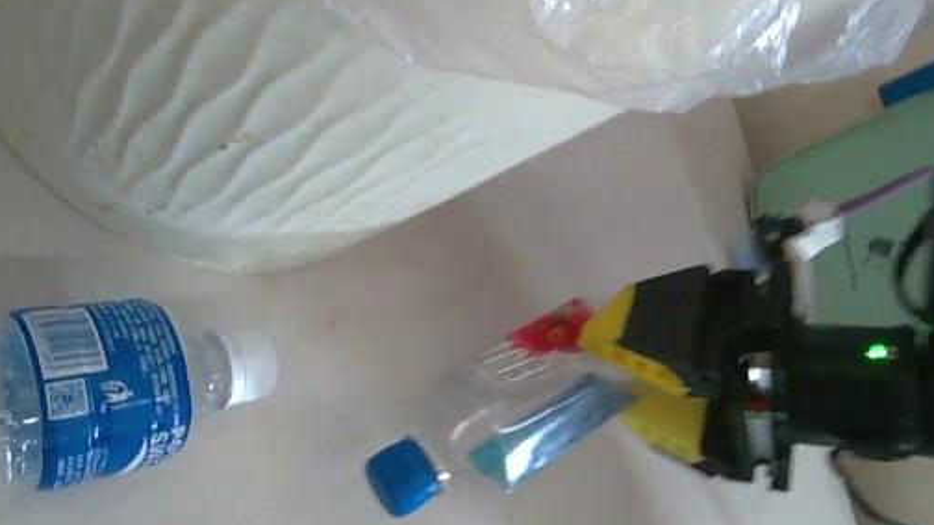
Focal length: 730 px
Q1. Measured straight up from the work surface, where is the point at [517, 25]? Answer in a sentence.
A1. It's 0.243 metres up.

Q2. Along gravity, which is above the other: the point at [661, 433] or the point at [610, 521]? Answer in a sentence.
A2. It's the point at [661, 433].

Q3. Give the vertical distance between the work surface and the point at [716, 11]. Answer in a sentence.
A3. Its height is 0.273 metres.

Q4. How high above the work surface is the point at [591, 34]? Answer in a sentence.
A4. Its height is 0.253 metres.

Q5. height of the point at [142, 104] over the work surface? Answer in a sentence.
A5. It's 0.106 metres up.

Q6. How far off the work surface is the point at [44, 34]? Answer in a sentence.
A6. Its height is 0.092 metres.

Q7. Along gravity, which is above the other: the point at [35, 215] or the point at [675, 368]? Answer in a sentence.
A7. The point at [675, 368] is higher.

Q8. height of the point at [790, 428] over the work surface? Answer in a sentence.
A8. Its height is 0.176 metres.

